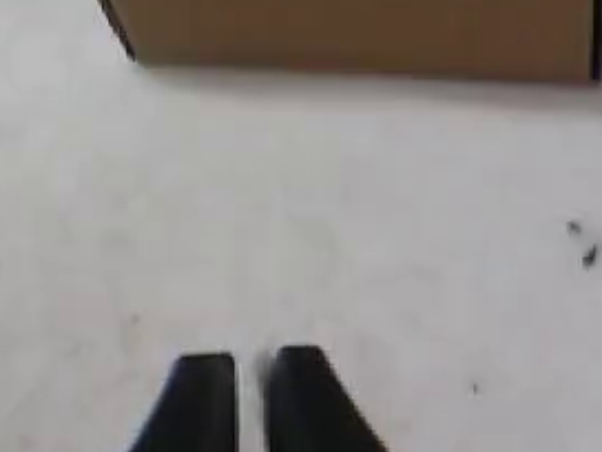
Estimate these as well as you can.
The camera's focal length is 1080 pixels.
The distance separating the cardboard box at <368, 12> and pixel <315, 187> is roughly 52 mm.
The range from the camera to the cardboard box at <368, 12> is 304 mm.
The range from the camera to pixel <388, 7> is 300 mm.
Taking depth into account, pixel <251, 49> and pixel <465, 140> are 71 mm apart.
The distance between the lens and pixel <251, 49> is 327 mm.
The depth of pixel <7, 178> is 325 mm.
The distance between the lens and pixel <556, 14> is 291 mm.
